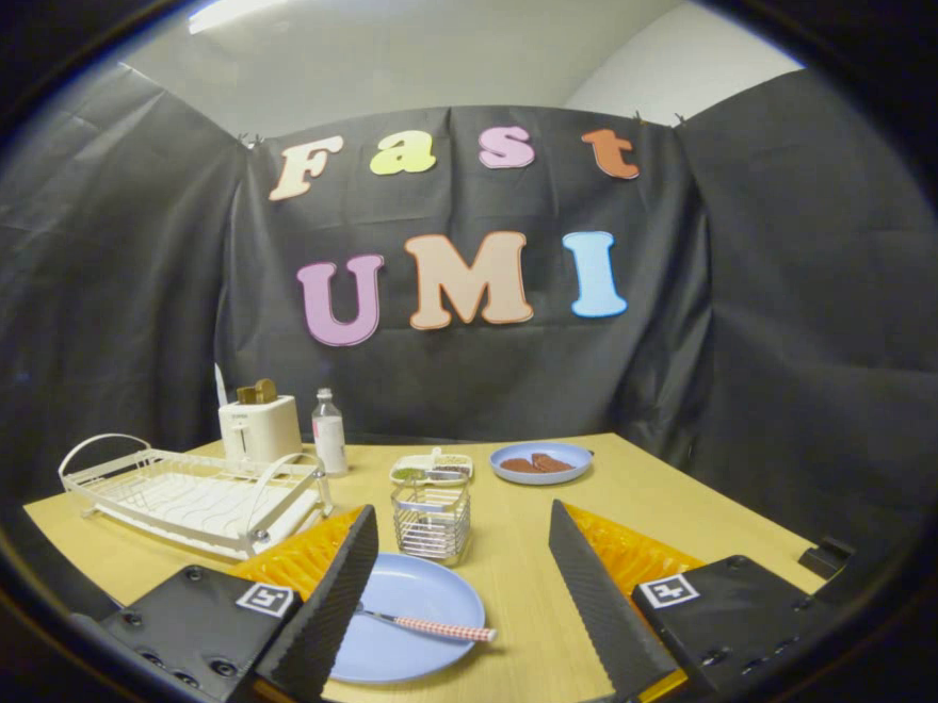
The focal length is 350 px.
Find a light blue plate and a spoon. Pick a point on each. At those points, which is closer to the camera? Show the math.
Light blue plate: at (569, 454), depth ~ 66.5 cm
Spoon: at (465, 633), depth ~ 18.6 cm
Depths: 18.6 < 66.5
Closer: spoon
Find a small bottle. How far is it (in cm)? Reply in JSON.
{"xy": [327, 422], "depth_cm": 62.7}
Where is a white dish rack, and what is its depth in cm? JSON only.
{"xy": [224, 507], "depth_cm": 42.2}
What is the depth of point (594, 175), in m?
0.91
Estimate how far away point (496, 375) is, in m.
0.99
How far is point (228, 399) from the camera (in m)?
1.02
